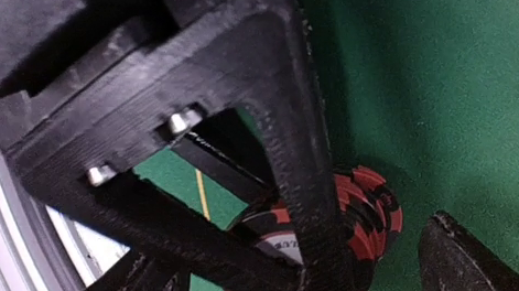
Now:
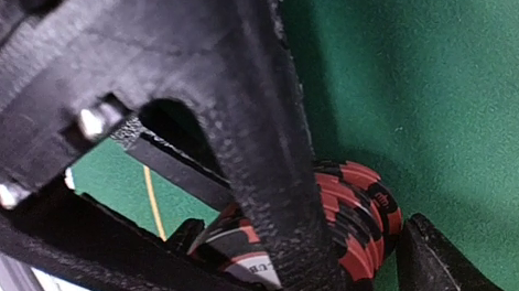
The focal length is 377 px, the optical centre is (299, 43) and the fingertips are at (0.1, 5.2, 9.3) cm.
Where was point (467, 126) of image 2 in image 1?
[478, 122]
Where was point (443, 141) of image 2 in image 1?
[458, 135]
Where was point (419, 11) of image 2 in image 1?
[439, 24]
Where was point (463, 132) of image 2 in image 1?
[474, 128]
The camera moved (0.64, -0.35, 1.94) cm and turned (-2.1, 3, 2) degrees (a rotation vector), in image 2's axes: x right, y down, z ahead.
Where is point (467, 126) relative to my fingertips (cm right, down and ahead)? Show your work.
Same point in image 1: (478, 122)
Lens distortion: large, but it has little effect on this depth
Without the rotation = (478, 122) rotated by (2.1, -3, -2) degrees = (456, 100)
Disparity in y = 100 - 126 = -26 px
Pixels from centre = 100 - 43 = 57 px
Depth = (focal length × move down - pixels from centre × move ahead) / disparity = (377 × (-0.35) - 57 × 1.94) / (-26) = (-131.95 - 110.58) / (-26) = -242.53 / (-26) = 9.3 cm
Right of the camera ≈ 4.6 cm
Down from the camera ≈ 2.2 cm
From the fingertips = (right, down, depth) - fingertips = (4.6, 2.2, 9.3) - (0.1, 5.2, 9.3) = (4.5, -3.0, 0.0) cm
Is that point where the fingertips would close? no
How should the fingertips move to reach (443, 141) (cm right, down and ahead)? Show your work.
Same point in image 1: (458, 135)
Lens distortion: large, but it has little effect on this depth
Without the rotation = (458, 135) rotated by (2.1, -3, -2) degrees = (437, 114)
Disparity in y = 114 - 141 = -27 px
Pixels from centre = 114 - 43 = 71 px
Depth = (focal length × move down - pixels from centre × move ahead) / disparity = (377 × (-0.35) - 71 × 1.94) / (-27) = (-131.95 - 137.74) / (-27) = -269.69 / (-27) = 10.0 cm
Right of the camera ≈ 4.1 cm
Down from the camera ≈ 2.8 cm
From the fingertips = (right, down, depth) - fingertips = (4.1, 2.8, 10.0) - (0.1, 5.2, 9.3) = (4.0, -2.4, 0.7) cm
Is that point where the fingertips would close? no
